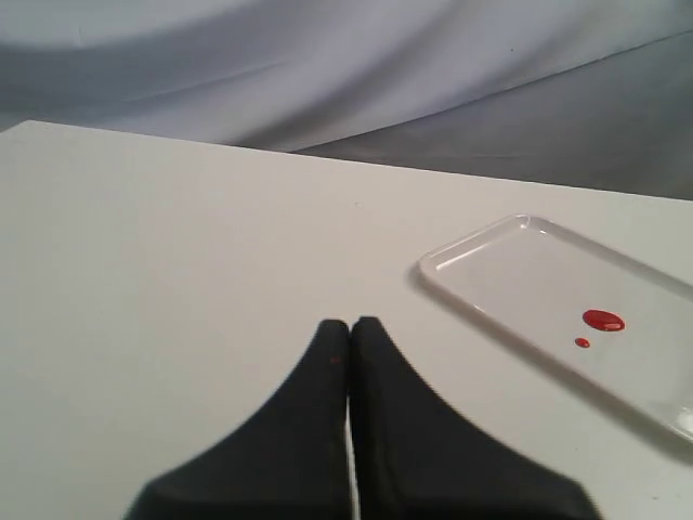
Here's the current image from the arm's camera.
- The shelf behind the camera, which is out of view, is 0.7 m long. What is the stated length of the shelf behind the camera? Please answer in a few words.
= 0.7 m
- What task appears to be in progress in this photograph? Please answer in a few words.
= No clear task; gripper appears empty
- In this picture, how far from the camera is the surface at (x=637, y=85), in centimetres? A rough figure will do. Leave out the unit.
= 110
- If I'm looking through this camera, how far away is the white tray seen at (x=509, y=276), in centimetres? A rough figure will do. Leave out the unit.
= 49
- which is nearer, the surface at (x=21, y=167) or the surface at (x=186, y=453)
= surface at (x=186, y=453)
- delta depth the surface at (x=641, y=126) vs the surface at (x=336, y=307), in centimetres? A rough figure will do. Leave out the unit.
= 70
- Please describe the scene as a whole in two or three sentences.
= A dark gripper extends from the bottom of the view over a pale, largely empty tabletop. A shallow white tray with rounded corners lies on the right, partly out of frame, and holds two red spots of different sizes. Pale grey, draped-looking material is visible behind the table.
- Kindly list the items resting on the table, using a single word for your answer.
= Tray
